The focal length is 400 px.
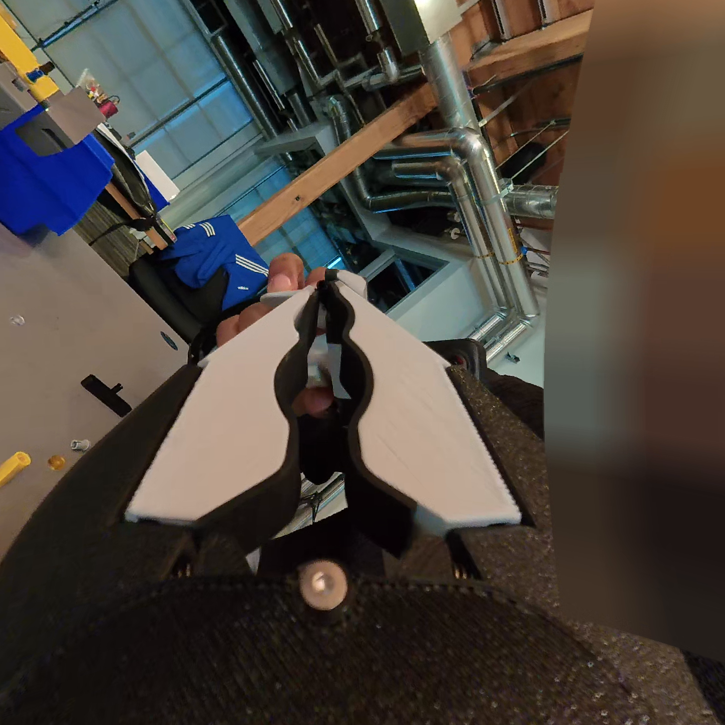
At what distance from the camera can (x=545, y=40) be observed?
2.315 m

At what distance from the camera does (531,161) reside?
2.854m

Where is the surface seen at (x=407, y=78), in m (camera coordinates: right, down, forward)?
(0.320, -2.105, 2.843)

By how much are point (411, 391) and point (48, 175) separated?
0.399 m

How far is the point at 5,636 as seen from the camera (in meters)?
0.050

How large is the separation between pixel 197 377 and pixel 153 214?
1.667 metres

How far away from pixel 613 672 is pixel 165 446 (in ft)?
0.234

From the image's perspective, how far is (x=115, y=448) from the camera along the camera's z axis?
0.239ft

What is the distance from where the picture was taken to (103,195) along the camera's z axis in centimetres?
133.0

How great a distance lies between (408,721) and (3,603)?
0.053m

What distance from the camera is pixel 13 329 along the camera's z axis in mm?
237

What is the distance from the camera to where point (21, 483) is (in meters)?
0.171

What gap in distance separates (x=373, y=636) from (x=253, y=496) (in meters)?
0.028

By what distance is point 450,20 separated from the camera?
2282 millimetres

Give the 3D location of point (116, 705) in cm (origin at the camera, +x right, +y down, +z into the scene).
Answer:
(-2.6, 3.6, 4.3)

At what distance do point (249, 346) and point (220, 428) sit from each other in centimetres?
2.8

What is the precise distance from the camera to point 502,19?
2.685 metres

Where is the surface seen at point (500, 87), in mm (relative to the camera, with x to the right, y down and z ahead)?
(1028, -2094, 2990)
